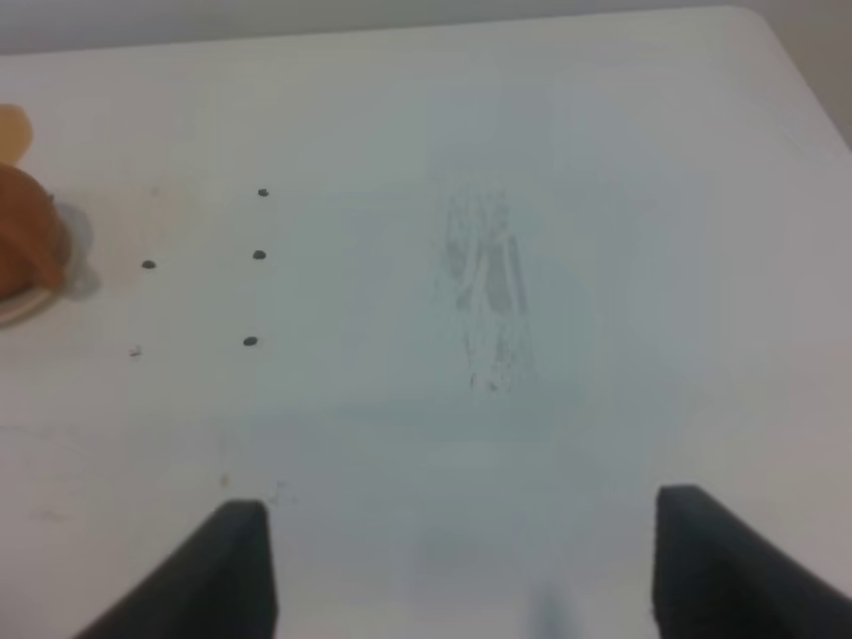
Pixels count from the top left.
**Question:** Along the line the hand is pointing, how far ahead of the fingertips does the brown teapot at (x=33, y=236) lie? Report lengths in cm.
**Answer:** About 35.9 centimeters.

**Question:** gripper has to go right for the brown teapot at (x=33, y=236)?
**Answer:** No.

